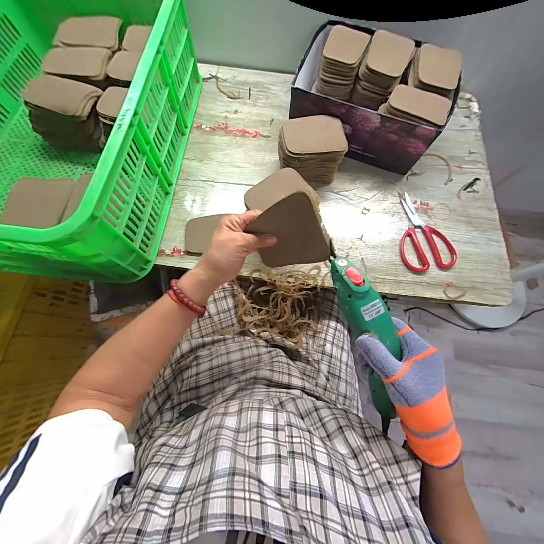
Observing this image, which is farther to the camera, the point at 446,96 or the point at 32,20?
the point at 32,20

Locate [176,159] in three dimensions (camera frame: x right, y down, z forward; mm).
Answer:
(-219, -260, 539)

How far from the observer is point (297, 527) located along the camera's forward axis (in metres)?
0.156

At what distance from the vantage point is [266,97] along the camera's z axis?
0.636 metres

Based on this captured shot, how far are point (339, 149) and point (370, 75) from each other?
0.217 m

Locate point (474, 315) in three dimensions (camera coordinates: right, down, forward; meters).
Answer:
(0.910, 0.196, 1.052)

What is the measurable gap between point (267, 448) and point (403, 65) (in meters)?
0.726

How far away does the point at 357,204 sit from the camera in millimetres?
532

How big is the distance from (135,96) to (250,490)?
1.605 feet

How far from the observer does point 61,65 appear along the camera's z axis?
485 millimetres

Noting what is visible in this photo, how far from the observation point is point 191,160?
21.80 inches

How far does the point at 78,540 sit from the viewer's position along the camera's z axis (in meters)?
0.142

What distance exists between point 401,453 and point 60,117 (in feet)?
2.690

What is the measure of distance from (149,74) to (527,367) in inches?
59.43

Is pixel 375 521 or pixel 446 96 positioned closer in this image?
pixel 375 521

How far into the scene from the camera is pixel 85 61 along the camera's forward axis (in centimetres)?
49.4

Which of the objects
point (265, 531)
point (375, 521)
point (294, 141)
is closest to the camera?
point (265, 531)

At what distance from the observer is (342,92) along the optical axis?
558 millimetres

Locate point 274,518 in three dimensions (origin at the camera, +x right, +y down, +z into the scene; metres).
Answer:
(0.002, 0.163, 0.155)

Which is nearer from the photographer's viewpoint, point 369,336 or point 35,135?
point 369,336

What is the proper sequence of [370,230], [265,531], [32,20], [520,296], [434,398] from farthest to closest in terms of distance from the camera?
[520,296] → [32,20] → [370,230] → [434,398] → [265,531]

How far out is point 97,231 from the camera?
30.7 centimetres

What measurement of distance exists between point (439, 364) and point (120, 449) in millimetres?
317
